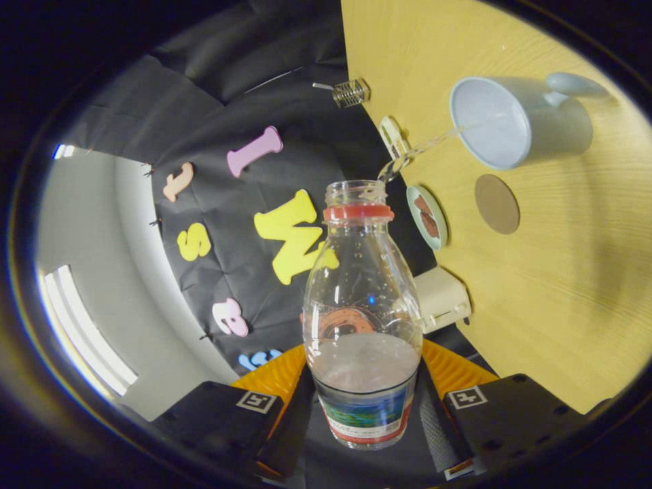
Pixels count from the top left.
The round brown coaster near [496, 204] is at a depth of 23.9 centimetres.
The cream box near [442, 299] is at a depth of 48.8 centimetres.
The white clip near [393, 136] is at a depth of 51.3 centimetres.
Pixel [271, 387] is at a depth of 8.1 centimetres.
Pixel [542, 249] is at a depth of 16.6 centimetres.
Pixel [187, 227] is at a depth of 109.7 centimetres.
In camera coordinates, pixel [306, 101] has a depth of 79.7 centimetres.
In the comparison between pixel [334, 116] and pixel [188, 345], the closer to the camera is pixel [334, 116].
